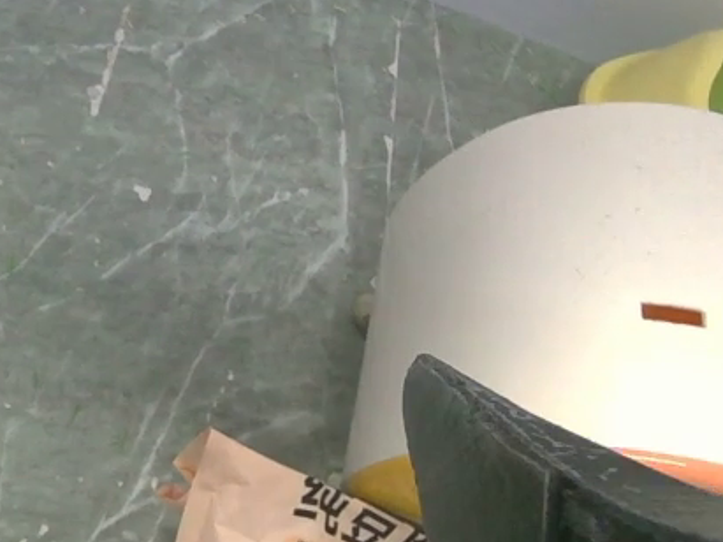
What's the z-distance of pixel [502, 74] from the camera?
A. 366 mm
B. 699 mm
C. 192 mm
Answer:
B
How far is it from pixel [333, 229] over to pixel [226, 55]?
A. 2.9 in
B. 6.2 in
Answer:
B
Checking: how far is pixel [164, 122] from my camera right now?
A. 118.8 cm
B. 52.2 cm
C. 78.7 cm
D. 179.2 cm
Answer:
B
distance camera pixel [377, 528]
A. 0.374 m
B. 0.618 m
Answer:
A
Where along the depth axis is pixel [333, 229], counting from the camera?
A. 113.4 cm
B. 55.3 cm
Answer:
B
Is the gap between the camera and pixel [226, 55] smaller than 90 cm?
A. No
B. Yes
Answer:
B
